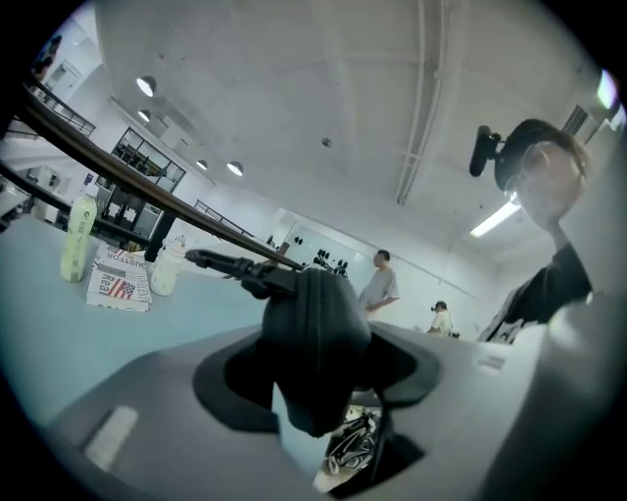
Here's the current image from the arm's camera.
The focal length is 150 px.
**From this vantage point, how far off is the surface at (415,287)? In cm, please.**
283.7 cm or so.

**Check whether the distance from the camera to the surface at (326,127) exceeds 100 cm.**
yep

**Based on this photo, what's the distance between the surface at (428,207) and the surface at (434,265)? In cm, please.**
I get 137.1 cm.

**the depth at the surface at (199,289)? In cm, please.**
That's 51.0 cm.

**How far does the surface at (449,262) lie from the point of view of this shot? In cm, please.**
It's 266.7 cm away.

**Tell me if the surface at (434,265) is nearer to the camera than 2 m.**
nope

